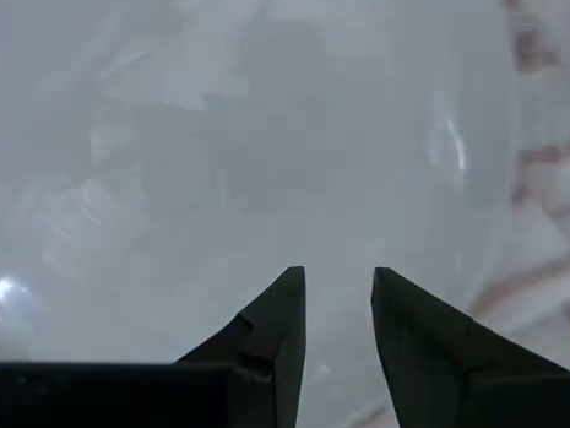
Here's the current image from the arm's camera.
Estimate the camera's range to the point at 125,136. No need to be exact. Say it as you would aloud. Fifteen centimetres.
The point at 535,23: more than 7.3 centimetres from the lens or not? Yes.
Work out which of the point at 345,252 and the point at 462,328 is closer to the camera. The point at 462,328.
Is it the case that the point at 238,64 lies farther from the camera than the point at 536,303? No.
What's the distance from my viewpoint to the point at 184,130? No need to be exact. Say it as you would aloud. Fifteen centimetres.
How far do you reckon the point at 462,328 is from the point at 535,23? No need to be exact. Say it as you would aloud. Twelve centimetres.
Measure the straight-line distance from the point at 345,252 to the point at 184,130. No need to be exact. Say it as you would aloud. Eight centimetres.
